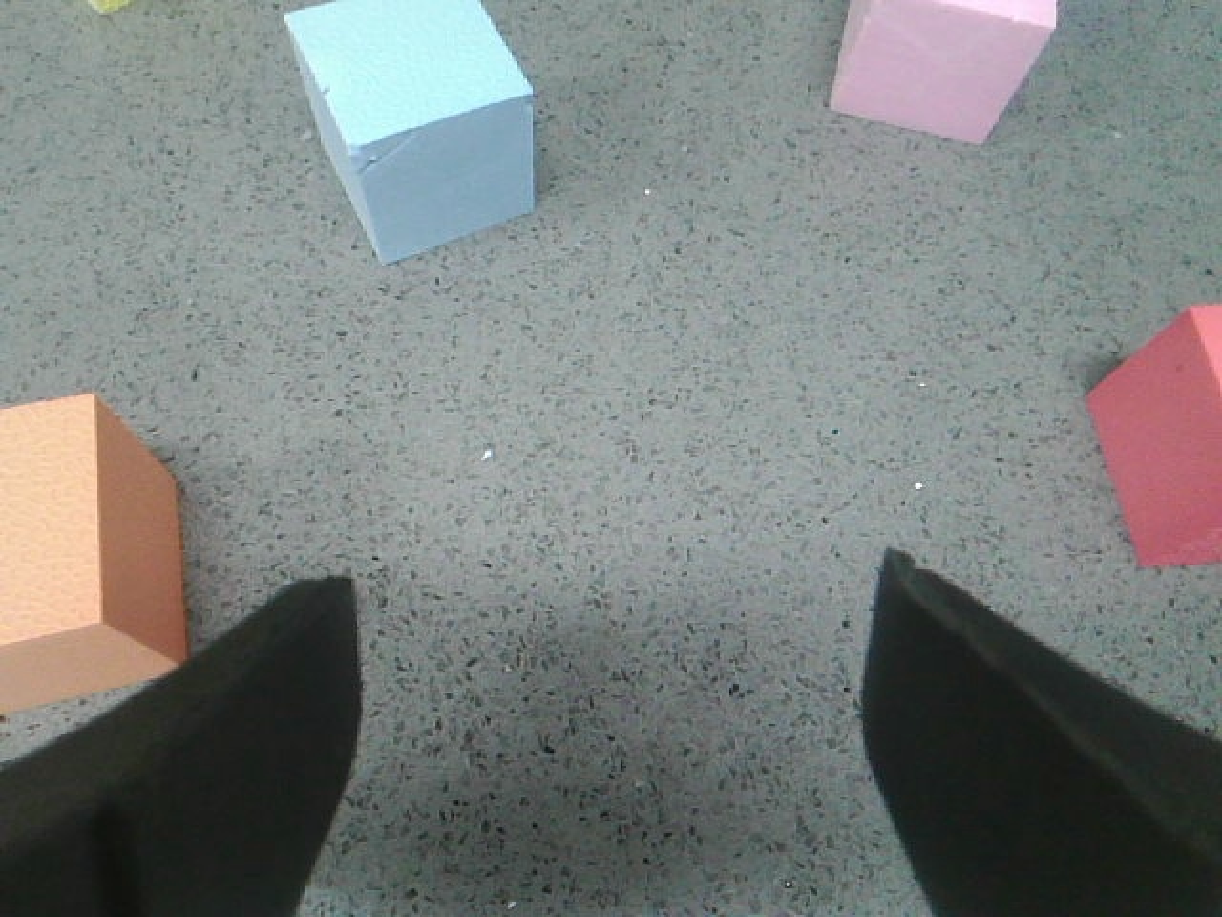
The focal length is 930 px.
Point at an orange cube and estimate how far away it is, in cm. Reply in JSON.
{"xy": [90, 539], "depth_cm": 22.1}
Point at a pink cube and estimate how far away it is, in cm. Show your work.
Location: (927, 65)
Opposite edges: (837, 71), (1026, 71)
Span in pixels = 1026 - 837 = 189 px
Physical span ≈ 6.7 cm
Depth = focal length × physical span / span in pixels = 930 × 6.7 / 189 = 33.0 cm
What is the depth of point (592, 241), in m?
0.34
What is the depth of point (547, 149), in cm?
36.0
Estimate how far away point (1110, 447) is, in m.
0.32
